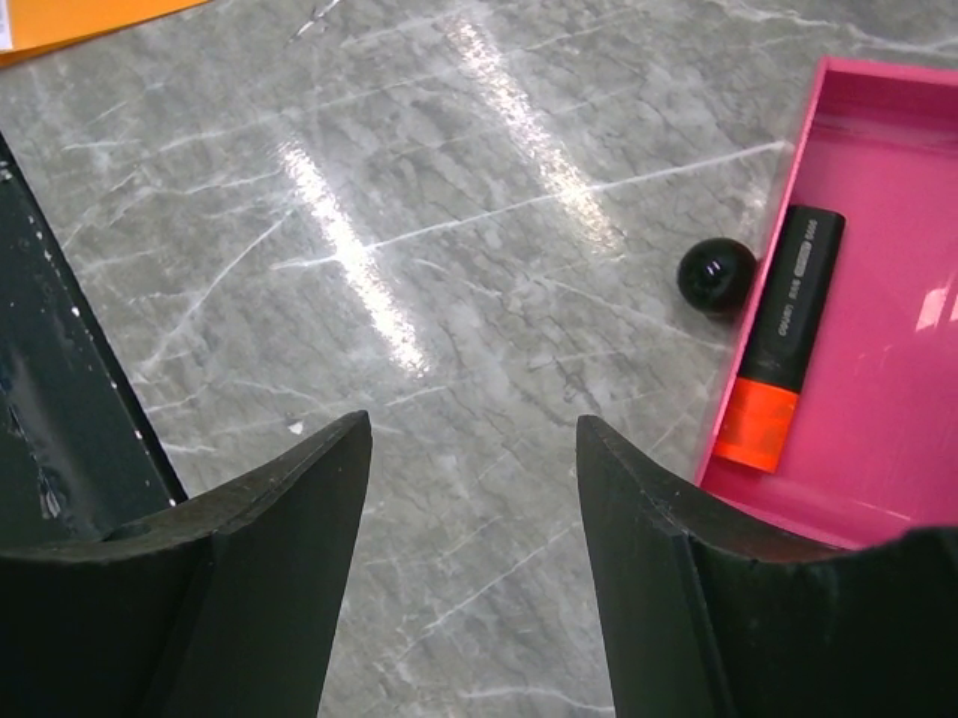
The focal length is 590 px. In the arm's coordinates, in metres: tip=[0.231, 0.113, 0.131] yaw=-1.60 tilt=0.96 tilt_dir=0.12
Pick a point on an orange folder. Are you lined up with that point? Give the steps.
Orange folder: at (41, 26)
Spot straight below the gripper: (537, 416)
Error right in the picture ≈ -0.282 m
Error up in the picture ≈ 0.219 m
Picture right, in the arm's axes = (cos(yaw), sin(yaw)) = (cos(-1.60), sin(-1.60)) = (-0.029, -1.000)
Picture up, in the arm's axes = (-sin(yaw), cos(yaw)) = (1.000, -0.029)
Move = error right × picture right + error up × picture up = -0.282 × (-0.029, -1.000) + 0.219 × (1.000, -0.029) = (0.227, 0.276) m
Goal = tip + move = (0.231, 0.113) + (0.227, 0.276) = (0.458, 0.389) m
Distance to move = √(0.227² + 0.276²) = 0.357 m
Lined up (within 0.02 m)? 0.357 ≥ 0.02, so no
